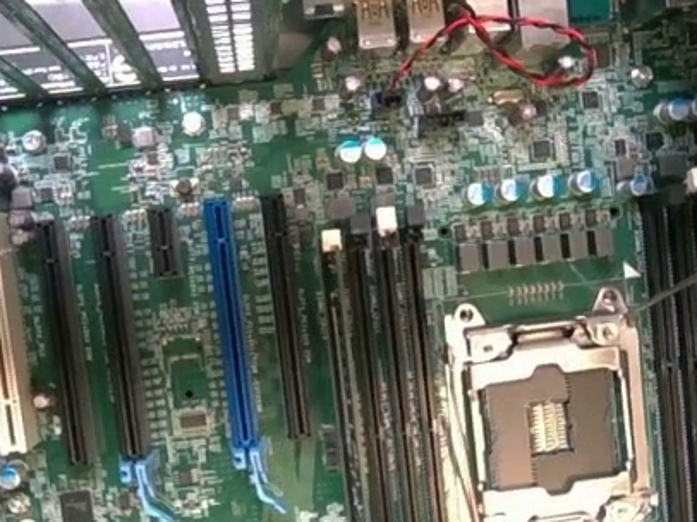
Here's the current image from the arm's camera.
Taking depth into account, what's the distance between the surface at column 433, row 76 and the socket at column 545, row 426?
5.5 in
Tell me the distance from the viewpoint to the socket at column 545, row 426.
10.4 in
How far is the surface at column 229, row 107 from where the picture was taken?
9.9 in
